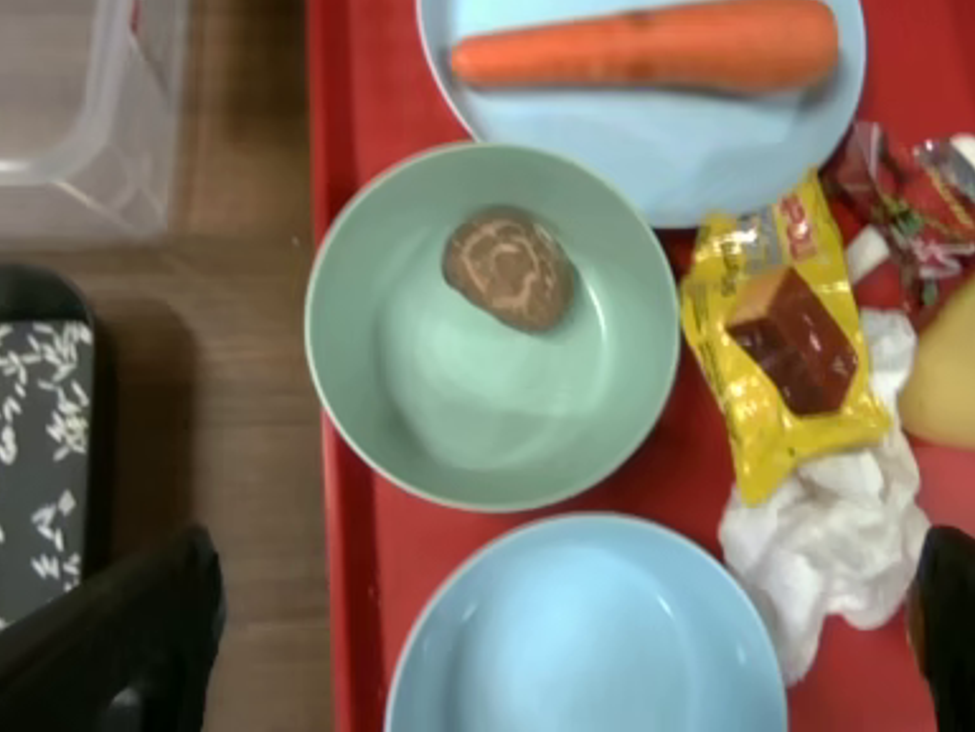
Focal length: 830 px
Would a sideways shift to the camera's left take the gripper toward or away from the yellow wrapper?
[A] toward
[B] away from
B
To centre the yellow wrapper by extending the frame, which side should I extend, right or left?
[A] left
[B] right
B
